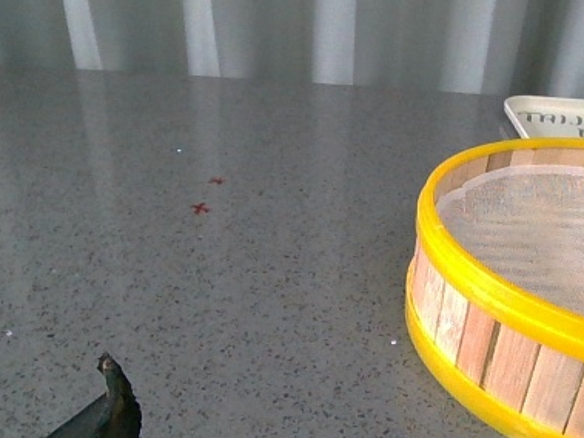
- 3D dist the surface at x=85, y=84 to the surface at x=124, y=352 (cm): 52
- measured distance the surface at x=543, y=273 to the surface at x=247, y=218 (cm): 20
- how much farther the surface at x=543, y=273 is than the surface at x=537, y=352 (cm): 9
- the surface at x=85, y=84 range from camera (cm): 74
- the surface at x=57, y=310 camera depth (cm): 33
